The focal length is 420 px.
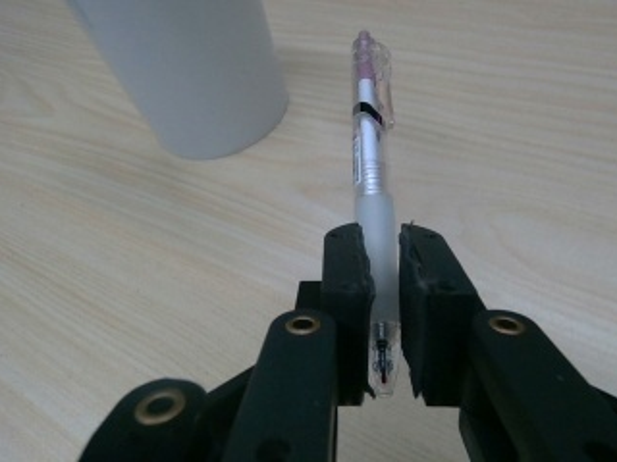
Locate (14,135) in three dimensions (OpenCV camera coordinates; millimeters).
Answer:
(-192, -63, 289)

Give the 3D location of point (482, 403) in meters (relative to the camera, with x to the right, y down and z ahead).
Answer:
(0.029, 0.029, 0.067)

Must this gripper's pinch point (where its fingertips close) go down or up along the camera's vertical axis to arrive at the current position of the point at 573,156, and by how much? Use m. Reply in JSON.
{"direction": "up", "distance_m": 0.041}

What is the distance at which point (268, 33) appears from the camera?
0.712 feet

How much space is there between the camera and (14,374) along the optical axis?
18.0cm

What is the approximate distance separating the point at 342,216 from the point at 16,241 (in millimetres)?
170

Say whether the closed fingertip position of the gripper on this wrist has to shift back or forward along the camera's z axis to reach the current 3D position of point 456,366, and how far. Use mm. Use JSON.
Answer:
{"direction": "back", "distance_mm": 35}

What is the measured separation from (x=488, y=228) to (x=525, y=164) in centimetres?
4.2

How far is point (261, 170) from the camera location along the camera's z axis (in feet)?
0.725

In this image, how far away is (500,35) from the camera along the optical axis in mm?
249

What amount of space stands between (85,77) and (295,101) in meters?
0.172

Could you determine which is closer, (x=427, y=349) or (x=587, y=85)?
(x=427, y=349)

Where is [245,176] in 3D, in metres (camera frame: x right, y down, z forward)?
(-0.032, -0.028, 0.221)

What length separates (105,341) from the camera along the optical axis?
0.590 feet

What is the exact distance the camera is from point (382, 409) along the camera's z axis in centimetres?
14.0

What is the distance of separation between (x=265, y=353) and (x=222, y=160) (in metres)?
0.180

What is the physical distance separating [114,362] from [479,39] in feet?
0.864

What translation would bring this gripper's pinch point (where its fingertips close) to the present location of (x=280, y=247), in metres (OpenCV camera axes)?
(-0.030, 0.001, 0.078)

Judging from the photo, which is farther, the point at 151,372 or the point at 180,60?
the point at 180,60

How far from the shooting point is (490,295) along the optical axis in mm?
154

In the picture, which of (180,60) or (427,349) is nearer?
(427,349)

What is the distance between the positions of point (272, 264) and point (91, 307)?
0.082 meters

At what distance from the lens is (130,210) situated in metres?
0.223

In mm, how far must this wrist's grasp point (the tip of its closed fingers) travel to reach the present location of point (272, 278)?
77

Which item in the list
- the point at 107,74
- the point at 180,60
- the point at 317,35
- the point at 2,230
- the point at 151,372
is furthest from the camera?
the point at 107,74

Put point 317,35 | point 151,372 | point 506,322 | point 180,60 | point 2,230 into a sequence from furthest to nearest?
point 317,35, point 2,230, point 180,60, point 151,372, point 506,322

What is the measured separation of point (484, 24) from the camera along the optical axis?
0.260 metres
